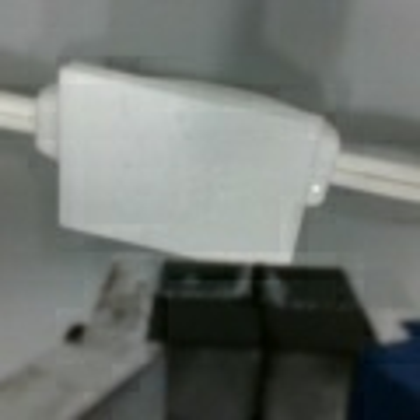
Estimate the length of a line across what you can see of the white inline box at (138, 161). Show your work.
Actual size ≈ 5.6 cm
Endpoints: (35, 144), (322, 191)
Size in the image = √((322 - 35)² + (191 - 144)²) = 291 px
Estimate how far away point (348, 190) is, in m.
0.122
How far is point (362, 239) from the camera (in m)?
0.128
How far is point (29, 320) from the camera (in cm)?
13.6
